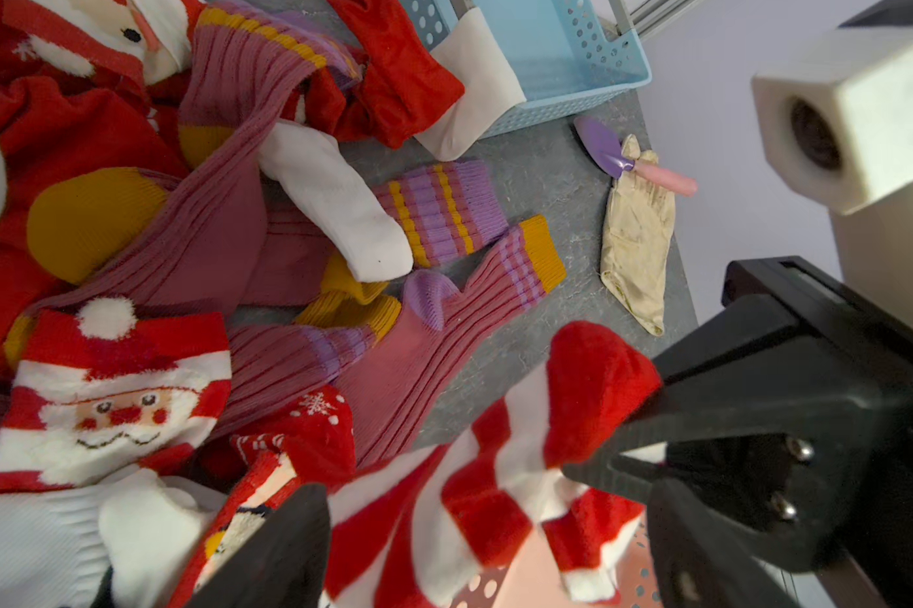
If this photo were rotated 180 degrees, would the Santa sock near <118, 386> end up to the left or right of the red sock near <406, 91>?
Right.
If the photo were a map with north at the top, would the red sock near <406, 91> be north of the white snowflake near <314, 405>?
Yes.
To widen the gap between the Santa sock near <118, 386> and the red sock near <406, 91> by moving only the red sock near <406, 91>, should it be shoved right or left in the image?
Right.
If the gripper sweeps from the far left of the camera view to the far right, does it pass the white snowflake after or before passing its current position?
Before.
Sweeping sideways from the photo's centre, which direction gets you to the white snowflake before you hit the edge, left or right?
Left.
If you pan a magnifier downward starting at the photo's top edge, which of the red sock near <406, 91> or the white snowflake does it pass over first?
The red sock.
